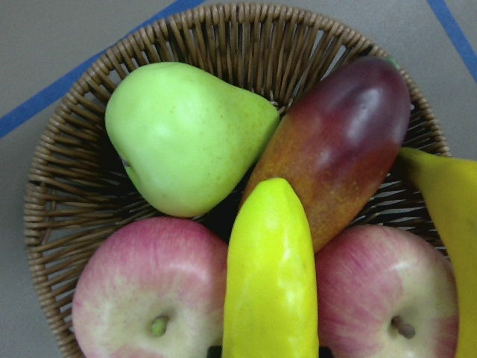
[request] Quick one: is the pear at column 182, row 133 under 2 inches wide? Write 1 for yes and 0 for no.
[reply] 0
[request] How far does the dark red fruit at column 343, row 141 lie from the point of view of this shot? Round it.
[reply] 15 centimetres
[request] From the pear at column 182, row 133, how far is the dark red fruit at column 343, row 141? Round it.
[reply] 7 centimetres
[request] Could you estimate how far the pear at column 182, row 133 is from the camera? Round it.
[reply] 15 centimetres
